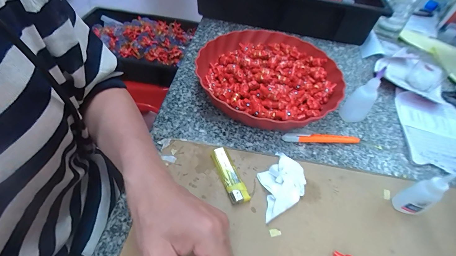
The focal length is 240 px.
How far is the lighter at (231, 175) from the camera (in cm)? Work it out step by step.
Edge pixels: (217, 148), (242, 203)
True size parallel to the image plane: about 7.7 cm
Size in the image = sqrt((242 - 217)^2 + (203 - 148)^2) = 60 px
Depth = focal length * true size / size in the image = 240 * 7.7 / 60 = 30.8 cm
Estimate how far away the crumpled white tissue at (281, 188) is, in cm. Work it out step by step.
Edge pixels: (277, 152), (277, 216)
True size parallel to the image plane: about 7.9 cm
Size in the image = 216 - 152 = 64 px
Depth = focal length * true size / size in the image = 240 * 7.9 / 64 = 29.6 cm
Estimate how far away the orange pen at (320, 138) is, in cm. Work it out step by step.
Edge pixels: (281, 137), (359, 139)
True size parallel to the image plane: about 12.0 cm
Size in the image = sqrt((359 - 281)^2 + (139 - 137)^2) = 78 px
Depth = focal length * true size / size in the image = 240 * 12.0 / 78 = 36.9 cm
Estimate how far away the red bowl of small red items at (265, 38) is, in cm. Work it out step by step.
Edge pixels: (195, 74), (345, 82)
True size parallel to the image plane: about 26.3 cm
Size in the image = sqrt((345 - 195)^2 + (82 - 74)^2) = 150 px
Depth = focal length * true size / size in the image = 240 * 26.3 / 150 = 42.1 cm
